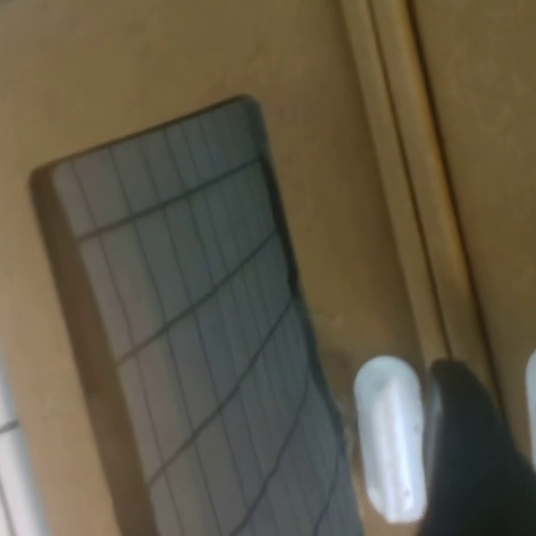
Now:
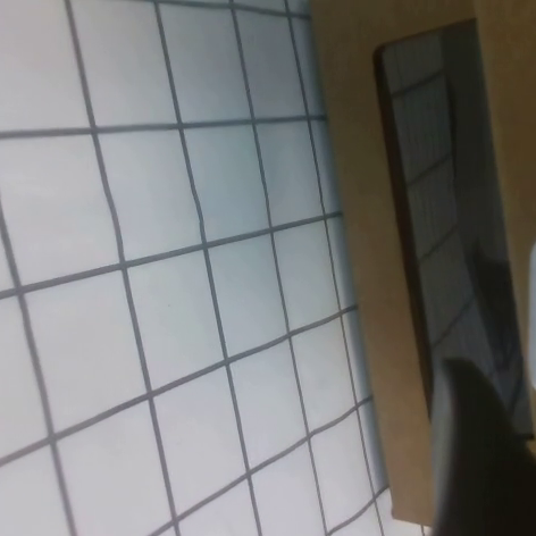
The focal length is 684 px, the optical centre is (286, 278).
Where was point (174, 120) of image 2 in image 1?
out of view
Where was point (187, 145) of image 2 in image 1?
out of view
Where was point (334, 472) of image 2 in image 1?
out of view
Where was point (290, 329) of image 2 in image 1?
out of view
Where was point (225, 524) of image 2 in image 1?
out of view
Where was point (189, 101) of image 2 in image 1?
out of view
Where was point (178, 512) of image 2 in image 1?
out of view
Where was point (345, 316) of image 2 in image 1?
out of view
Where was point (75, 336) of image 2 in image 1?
out of view
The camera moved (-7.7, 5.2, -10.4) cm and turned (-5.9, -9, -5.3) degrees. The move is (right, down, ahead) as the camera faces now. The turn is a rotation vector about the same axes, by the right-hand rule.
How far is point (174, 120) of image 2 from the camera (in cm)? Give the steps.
Same point in image 1: out of view, so can't triangulate
Depth by eye: about 26.6 cm
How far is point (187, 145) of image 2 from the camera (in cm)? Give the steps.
Same point in image 1: out of view, so can't triangulate
Depth by eye: about 27.0 cm
